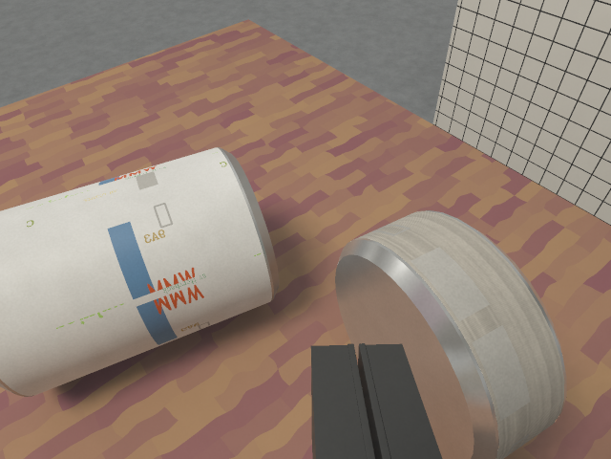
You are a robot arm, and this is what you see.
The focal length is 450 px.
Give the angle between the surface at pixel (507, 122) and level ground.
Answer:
90 degrees
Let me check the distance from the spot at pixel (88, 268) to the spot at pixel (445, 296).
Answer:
4.7 in
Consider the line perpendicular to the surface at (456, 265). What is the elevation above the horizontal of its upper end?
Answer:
87 degrees
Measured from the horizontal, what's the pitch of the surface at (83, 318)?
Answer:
64 degrees
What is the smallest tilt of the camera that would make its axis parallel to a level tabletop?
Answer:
48 degrees
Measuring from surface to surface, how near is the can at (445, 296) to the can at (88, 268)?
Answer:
1.0 in
